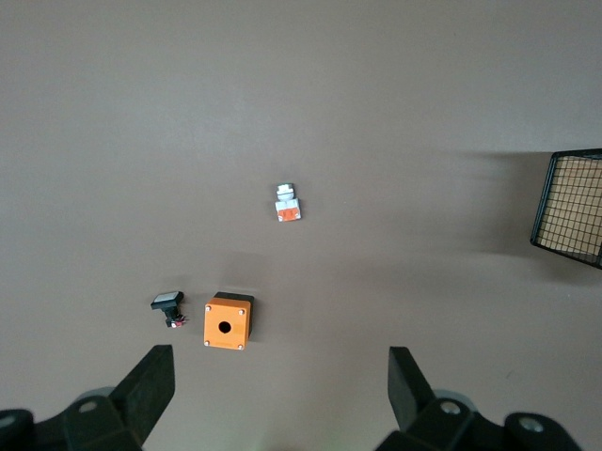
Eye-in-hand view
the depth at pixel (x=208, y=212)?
about 653mm

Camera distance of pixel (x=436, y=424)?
about 98mm

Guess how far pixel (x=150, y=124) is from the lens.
about 633mm

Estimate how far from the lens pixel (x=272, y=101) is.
about 613mm

